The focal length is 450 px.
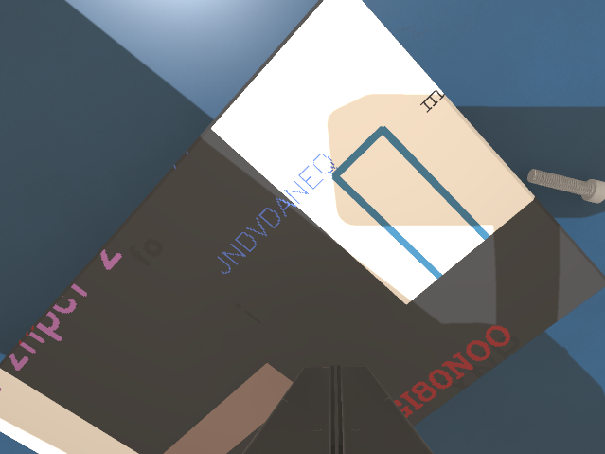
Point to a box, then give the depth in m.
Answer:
(295, 263), 0.116 m

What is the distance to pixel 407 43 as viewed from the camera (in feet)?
0.375

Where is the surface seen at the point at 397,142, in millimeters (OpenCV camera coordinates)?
(22, -19, 103)

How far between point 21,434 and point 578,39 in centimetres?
19.2

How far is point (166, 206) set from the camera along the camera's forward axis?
11.2 cm

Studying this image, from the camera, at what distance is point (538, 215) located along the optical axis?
10.9 cm

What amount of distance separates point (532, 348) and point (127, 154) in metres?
0.140

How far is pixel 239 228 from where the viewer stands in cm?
11.3

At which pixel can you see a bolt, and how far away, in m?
(571, 185), 0.121 m

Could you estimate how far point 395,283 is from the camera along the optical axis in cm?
11.7

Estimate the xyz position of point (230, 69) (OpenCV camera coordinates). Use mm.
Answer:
(-18, -41, 119)

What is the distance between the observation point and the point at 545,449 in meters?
0.165

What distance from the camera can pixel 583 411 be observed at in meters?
0.157

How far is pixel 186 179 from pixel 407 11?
6.8 centimetres

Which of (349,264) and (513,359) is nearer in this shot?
(349,264)

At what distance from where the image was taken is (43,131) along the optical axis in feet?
0.416

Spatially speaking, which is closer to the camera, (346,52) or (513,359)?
(346,52)

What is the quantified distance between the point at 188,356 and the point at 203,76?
0.249 feet
